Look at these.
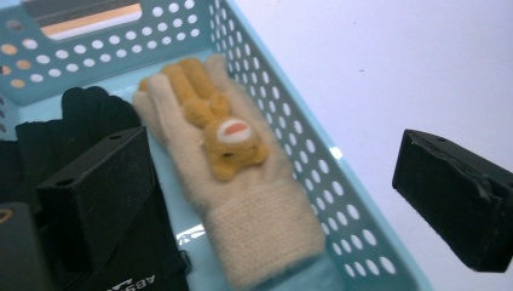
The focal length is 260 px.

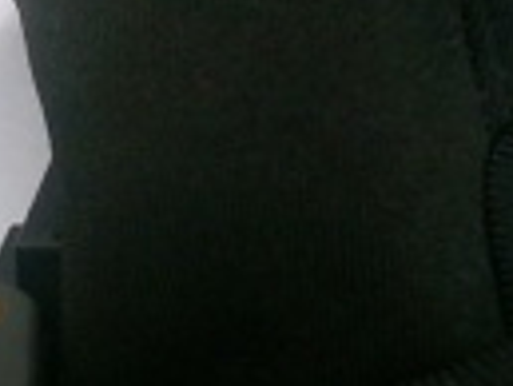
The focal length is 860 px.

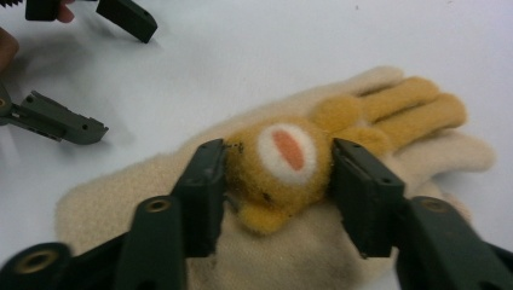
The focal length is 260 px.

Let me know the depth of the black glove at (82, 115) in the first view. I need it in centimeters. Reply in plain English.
Looking through the camera, the black glove at (82, 115) in the first view is about 20.4 cm away.
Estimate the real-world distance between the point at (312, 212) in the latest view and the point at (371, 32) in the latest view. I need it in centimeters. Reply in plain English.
The point at (312, 212) in the latest view and the point at (371, 32) in the latest view sit about 17.5 cm from each other.
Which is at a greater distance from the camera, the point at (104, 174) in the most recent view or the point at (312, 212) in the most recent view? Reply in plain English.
Comparing the point at (312, 212) in the most recent view and the point at (104, 174) in the most recent view, the more distant object is the point at (104, 174) in the most recent view.
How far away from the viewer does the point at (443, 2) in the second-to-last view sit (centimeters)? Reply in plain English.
Relative to the camera, the point at (443, 2) in the second-to-last view sits at a depth of 7.4 cm.
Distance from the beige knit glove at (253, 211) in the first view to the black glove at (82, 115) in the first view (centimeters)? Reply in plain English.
Measured point to point, the black glove at (82, 115) in the first view and the beige knit glove at (253, 211) in the first view are 15.4 cm apart.
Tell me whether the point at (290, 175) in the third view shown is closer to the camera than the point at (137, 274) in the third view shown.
nope
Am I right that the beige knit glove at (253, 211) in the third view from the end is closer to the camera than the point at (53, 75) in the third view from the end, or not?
yep
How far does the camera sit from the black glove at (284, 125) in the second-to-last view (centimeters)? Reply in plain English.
Relative to the camera, the black glove at (284, 125) in the second-to-last view sits at a depth of 7.2 cm.
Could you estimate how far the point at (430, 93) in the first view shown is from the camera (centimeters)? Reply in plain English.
In camera coordinates, the point at (430, 93) in the first view shown has a depth of 28.0 cm.
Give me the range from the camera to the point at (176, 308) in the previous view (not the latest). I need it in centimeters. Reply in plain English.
From where the picture was taken, the point at (176, 308) in the previous view (not the latest) is about 7.3 cm away.
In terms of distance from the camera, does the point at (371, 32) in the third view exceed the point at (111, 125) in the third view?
yep
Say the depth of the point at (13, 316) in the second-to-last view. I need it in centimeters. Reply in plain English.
The z-distance from the camera to the point at (13, 316) in the second-to-last view is 7.7 cm.
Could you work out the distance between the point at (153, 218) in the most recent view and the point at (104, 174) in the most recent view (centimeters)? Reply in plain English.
The point at (104, 174) in the most recent view lies at a distance from the point at (153, 218) in the most recent view of about 11.6 cm.
